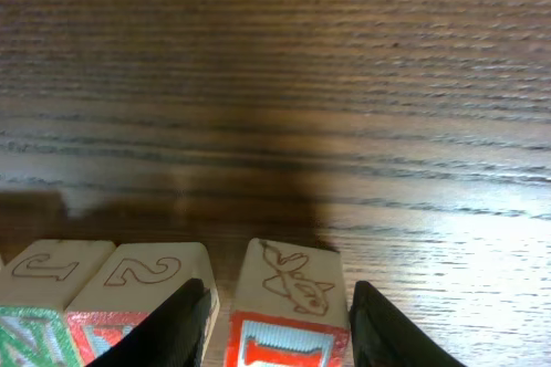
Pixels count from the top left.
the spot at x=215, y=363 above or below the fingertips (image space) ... below
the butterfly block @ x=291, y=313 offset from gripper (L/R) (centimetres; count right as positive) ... 0.4
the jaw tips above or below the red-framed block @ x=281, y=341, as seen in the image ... above
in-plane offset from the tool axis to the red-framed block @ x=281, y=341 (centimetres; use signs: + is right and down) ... [0.1, 0.3]
